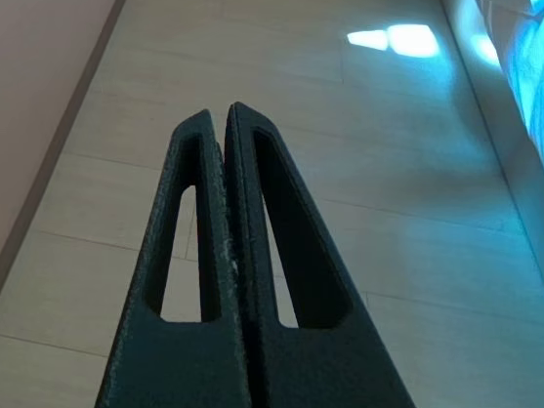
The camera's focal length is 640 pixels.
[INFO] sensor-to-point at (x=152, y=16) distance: 1.56 m.
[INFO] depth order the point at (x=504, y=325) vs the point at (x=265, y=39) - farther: The point at (x=265, y=39).
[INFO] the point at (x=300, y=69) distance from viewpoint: 1.52 m.
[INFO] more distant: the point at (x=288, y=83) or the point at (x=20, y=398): The point at (x=288, y=83).
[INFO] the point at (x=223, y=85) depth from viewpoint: 1.41 m.
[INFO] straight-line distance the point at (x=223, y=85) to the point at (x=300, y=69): 0.21 m.
